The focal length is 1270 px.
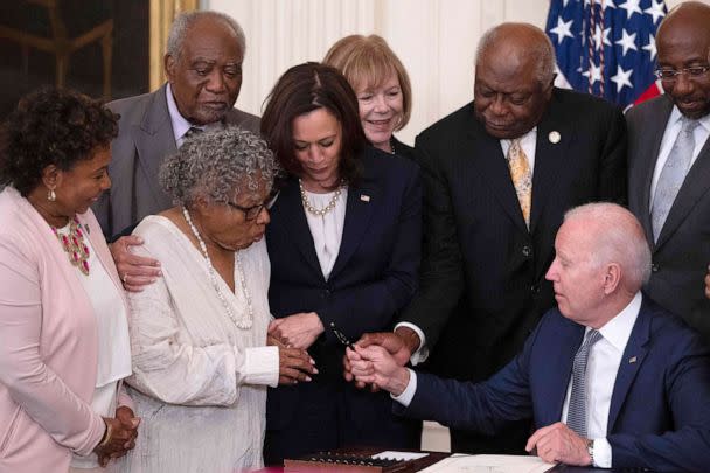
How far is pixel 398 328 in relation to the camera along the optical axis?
14.1 feet

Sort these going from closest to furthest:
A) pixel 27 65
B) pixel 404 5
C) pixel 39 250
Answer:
pixel 39 250, pixel 27 65, pixel 404 5

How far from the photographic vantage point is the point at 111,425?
3.75m

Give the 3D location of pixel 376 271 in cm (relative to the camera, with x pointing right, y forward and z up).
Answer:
(7, 432, -12)

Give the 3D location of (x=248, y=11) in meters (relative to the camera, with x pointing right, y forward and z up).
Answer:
(-0.59, 6.95, 1.23)

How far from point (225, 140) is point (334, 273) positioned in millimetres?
603

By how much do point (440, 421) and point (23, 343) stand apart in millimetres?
1399

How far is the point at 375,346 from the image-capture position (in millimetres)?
4137

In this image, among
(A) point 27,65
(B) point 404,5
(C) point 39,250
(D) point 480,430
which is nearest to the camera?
(C) point 39,250

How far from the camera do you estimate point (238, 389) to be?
13.2 feet

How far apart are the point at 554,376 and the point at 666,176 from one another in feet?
3.55

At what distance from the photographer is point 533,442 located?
12.2 ft

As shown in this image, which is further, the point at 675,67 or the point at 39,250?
the point at 675,67

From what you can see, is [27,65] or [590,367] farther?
[27,65]

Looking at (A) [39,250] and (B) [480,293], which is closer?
(A) [39,250]

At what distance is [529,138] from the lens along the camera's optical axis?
469 centimetres

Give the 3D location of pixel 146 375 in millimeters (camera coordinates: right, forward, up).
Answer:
(-640, 3896, -427)

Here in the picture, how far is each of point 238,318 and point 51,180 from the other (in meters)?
0.78

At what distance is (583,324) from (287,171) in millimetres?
1088

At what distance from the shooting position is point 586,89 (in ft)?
20.7

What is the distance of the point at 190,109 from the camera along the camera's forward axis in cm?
456

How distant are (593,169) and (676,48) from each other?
0.53m

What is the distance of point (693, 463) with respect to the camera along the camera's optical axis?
11.8 ft
